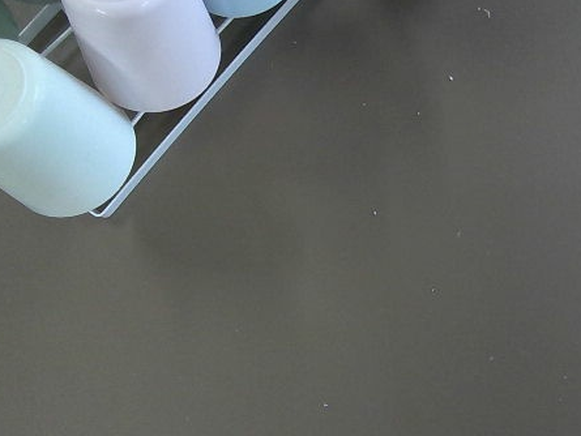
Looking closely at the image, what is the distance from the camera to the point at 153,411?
424 millimetres

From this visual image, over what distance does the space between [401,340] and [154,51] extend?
24.5 cm

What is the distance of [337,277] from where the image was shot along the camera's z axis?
0.419m

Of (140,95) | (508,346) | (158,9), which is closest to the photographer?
(158,9)

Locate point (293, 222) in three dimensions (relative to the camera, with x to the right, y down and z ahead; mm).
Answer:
(2, 3, 424)

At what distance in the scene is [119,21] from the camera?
281 millimetres

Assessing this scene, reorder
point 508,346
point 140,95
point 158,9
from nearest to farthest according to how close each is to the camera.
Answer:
point 158,9 → point 140,95 → point 508,346

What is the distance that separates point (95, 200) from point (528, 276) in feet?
0.923

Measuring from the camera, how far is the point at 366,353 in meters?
0.415

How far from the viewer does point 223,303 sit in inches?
16.71

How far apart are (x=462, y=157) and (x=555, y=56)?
99mm

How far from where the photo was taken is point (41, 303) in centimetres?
43.4

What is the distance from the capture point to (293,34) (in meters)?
0.431

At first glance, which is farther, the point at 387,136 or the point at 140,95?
the point at 387,136

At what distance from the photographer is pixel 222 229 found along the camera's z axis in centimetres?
42.7

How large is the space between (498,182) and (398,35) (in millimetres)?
126

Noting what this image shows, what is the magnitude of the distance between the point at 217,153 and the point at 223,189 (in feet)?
0.086

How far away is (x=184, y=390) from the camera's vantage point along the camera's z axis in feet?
1.388

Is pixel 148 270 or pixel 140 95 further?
pixel 148 270

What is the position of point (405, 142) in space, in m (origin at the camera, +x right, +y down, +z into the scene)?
(0.081, -0.053, 0.421)

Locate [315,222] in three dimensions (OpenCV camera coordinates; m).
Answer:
(0.017, 0.003, 0.423)

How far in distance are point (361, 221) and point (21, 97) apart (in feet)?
0.748
